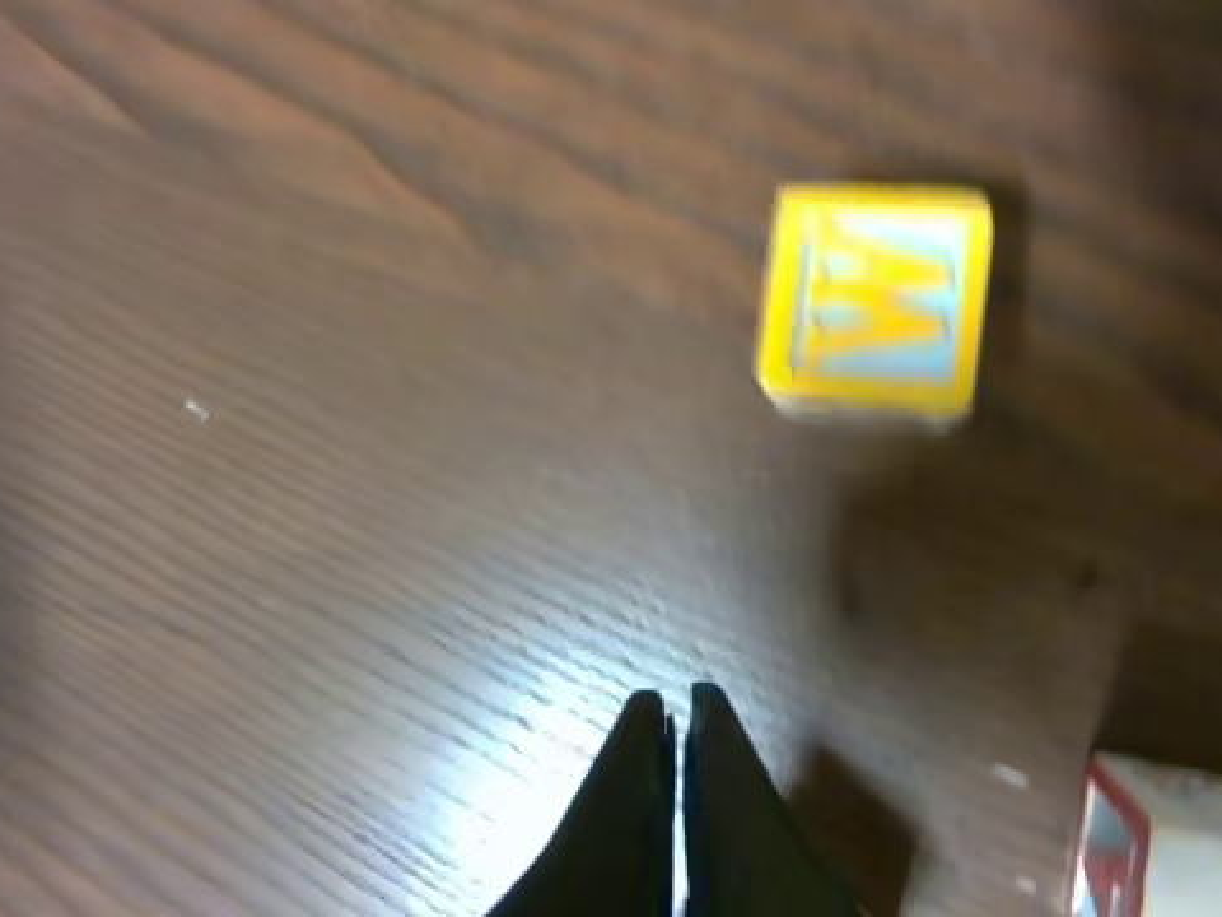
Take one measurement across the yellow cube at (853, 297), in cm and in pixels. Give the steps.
True size ~ 3.1 cm
Opposite edges: (763, 290), (984, 309)
Size in pixels = sqrt((984 - 763)**2 + (309 - 290)**2) = 222 px
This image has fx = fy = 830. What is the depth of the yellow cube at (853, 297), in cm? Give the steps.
Distance = focal length * true size / size in pixels = 830 * 3.1 / 222 = 11.6 cm
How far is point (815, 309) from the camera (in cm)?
11.9
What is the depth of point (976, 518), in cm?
14.1
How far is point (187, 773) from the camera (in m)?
0.172
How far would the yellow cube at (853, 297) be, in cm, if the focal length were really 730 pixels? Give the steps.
Distance = focal length * true size / size in pixels = 730 * 3.1 / 222 = 10.2 cm
